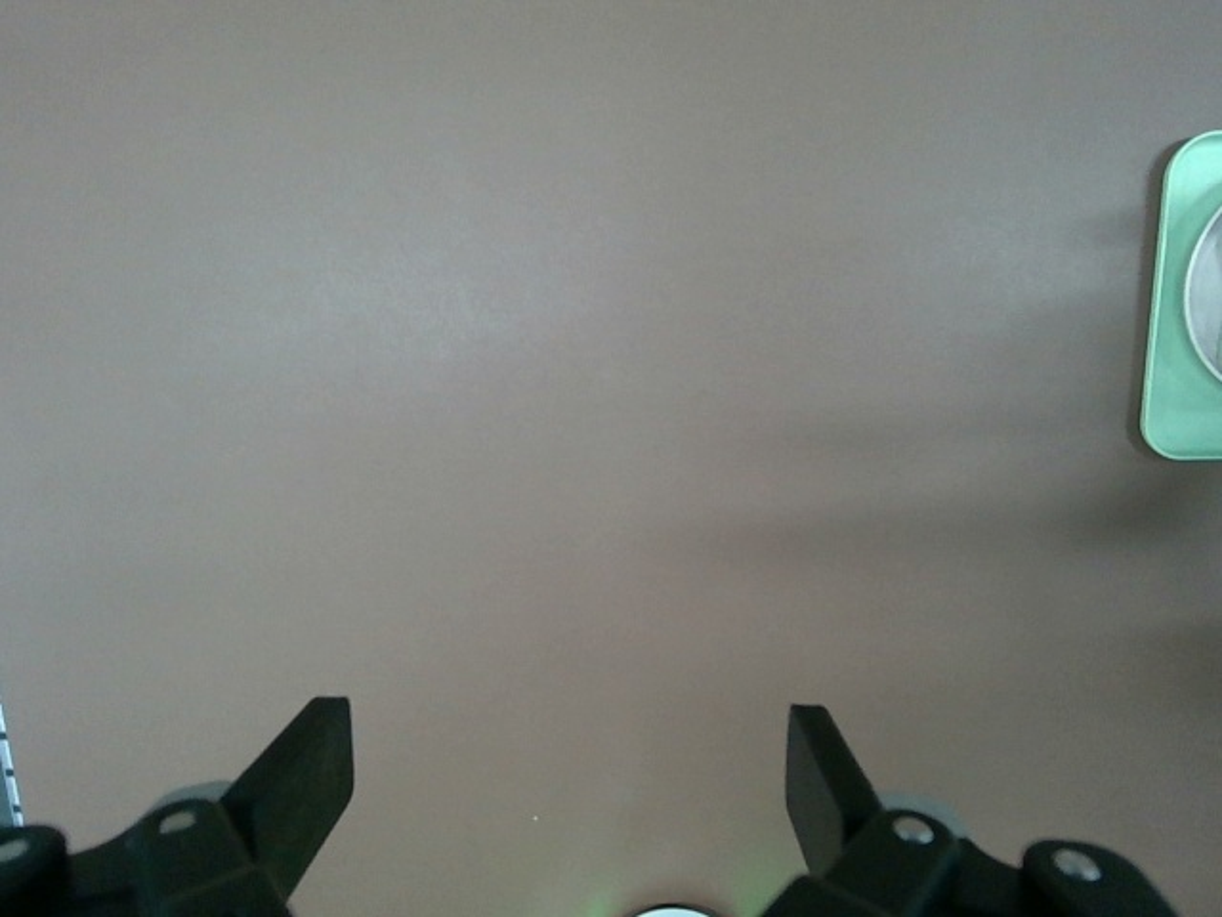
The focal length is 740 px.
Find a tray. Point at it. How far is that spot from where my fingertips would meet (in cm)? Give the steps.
Where the fingertips would meet: pixel (570, 746), depth ≈ 16.4 cm
Tray: pixel (1180, 304), depth ≈ 61.1 cm
Forward = object depth − fingertip depth = 61.1 − 16.4 = 44.7 cm
Right of the fingertips ≈ 48.0 cm
Down from the fingertips ≈ -19.7 cm
Straight-line distance = √(forward² + right² + down²) = √(44.7² + 48.0² + (-19.7)²) = 68.5 cm
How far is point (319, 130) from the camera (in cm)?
62.4
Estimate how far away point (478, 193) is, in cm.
62.7
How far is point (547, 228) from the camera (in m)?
0.629
